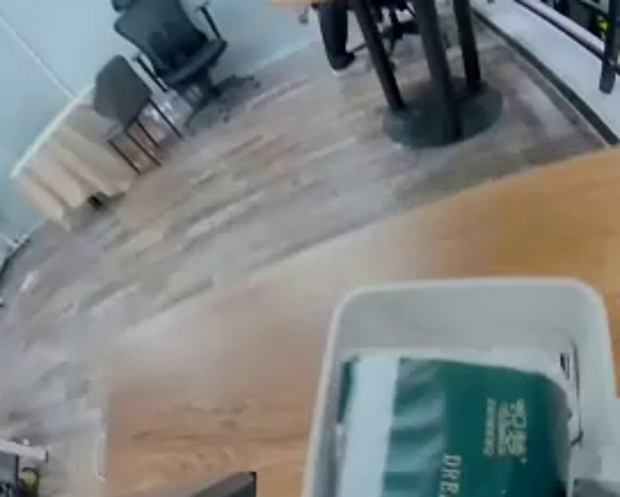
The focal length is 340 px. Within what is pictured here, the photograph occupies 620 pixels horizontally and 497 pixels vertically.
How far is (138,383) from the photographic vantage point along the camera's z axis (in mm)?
314

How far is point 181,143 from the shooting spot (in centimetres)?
297.1

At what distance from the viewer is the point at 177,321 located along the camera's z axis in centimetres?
33.0

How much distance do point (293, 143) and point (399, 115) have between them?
620 mm

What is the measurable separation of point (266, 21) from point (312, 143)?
1759mm

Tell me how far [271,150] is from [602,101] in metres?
1.705

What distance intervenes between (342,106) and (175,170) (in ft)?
4.482

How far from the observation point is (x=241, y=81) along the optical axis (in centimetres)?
319.0

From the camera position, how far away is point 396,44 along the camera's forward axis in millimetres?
2217

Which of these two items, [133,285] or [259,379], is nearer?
[259,379]

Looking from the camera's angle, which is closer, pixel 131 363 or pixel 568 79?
pixel 131 363

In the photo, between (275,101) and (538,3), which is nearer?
(538,3)

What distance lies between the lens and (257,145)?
222.4cm

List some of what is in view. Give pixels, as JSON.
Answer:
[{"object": "green packet", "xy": [454, 493]}, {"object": "white container", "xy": [465, 303]}]

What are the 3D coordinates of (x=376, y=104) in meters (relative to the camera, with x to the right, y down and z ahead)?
(0.331, -0.799, 1.869)

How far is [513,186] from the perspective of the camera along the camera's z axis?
22.8cm

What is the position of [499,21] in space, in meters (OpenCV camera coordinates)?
(1.020, -1.417, 1.742)

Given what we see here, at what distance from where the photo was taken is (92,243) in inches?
112.05
